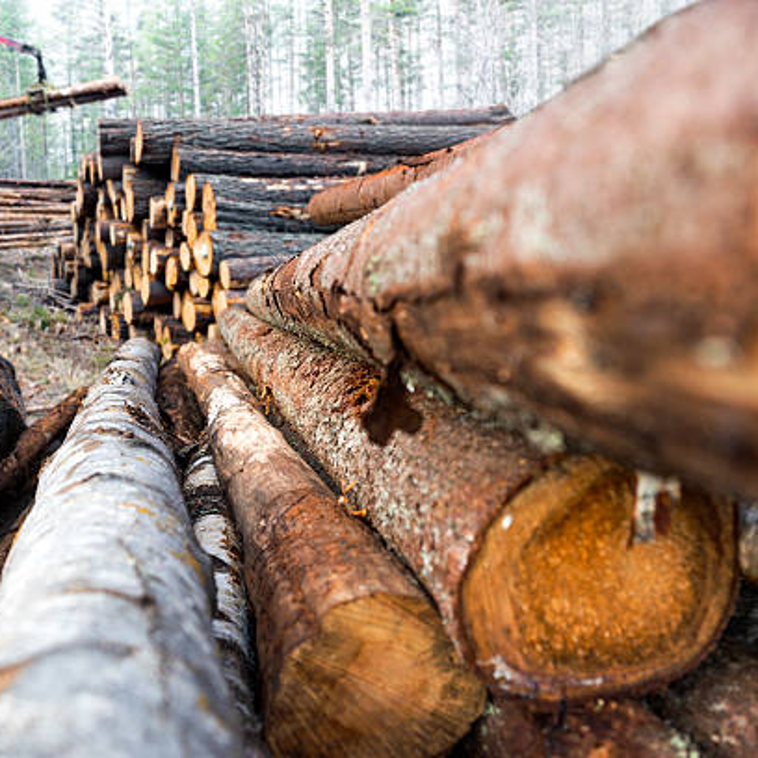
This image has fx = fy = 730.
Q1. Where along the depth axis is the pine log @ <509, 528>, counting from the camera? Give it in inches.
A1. 30.6 in

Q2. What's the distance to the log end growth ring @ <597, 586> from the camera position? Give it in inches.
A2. 32.1 in

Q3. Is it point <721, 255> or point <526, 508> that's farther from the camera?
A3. point <526, 508>

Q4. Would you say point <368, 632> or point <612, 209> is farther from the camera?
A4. point <368, 632>

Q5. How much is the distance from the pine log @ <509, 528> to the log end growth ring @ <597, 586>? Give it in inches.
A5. 5.4 in

